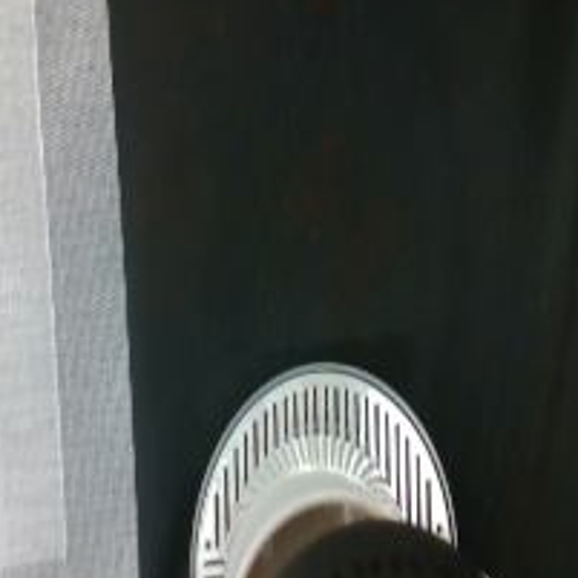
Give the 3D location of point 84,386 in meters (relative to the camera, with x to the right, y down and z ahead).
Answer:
(-0.119, 0.038, 0.415)

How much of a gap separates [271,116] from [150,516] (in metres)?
0.172

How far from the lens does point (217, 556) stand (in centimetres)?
39.4

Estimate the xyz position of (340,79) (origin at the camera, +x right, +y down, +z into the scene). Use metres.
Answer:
(0.030, -0.082, 0.416)

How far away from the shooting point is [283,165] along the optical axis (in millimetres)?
416

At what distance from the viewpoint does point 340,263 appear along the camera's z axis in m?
0.417

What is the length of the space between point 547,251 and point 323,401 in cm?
14.7

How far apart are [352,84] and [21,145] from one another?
194 millimetres

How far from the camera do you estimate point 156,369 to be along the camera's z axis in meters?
0.415

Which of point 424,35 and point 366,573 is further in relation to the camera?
point 424,35

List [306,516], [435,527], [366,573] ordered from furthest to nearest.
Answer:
[435,527], [306,516], [366,573]

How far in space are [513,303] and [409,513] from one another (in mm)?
104

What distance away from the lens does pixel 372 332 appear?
418mm

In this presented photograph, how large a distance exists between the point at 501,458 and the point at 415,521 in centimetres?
6.3

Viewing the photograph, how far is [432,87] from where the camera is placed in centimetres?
41.8

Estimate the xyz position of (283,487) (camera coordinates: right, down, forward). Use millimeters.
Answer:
(-3, 66, 351)

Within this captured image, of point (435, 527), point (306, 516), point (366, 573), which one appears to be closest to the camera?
point (366, 573)

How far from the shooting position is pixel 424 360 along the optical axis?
419 millimetres

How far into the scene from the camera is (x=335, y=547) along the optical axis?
20.1cm

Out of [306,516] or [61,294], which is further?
[61,294]

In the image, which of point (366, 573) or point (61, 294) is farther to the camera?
point (61, 294)

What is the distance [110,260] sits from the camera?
0.414m

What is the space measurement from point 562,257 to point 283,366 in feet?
0.558
